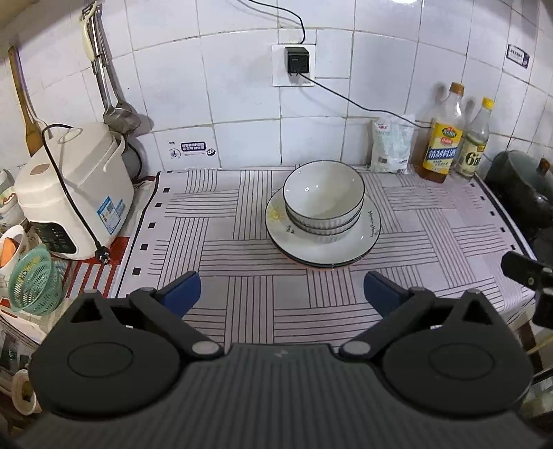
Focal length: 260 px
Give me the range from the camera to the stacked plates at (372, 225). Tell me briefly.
Somewhere near 43.7cm.

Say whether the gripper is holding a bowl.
No, the gripper is not holding a bowl.

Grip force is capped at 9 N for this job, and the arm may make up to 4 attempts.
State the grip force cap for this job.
The grip force cap is 9 N.

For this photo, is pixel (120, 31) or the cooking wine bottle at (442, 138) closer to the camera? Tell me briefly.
Pixel (120, 31) is closest.

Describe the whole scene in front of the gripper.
A kitchen counter with a line-patterned surface stands against a white tiled wall. Bowls sit on a plate in the middle, with a white appliance and hanging utensils on the left. Two bottles, a white packet and a dark pot are on the right.

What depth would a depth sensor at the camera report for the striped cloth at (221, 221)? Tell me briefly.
Roughly 50.0cm.

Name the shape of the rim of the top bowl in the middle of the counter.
Round

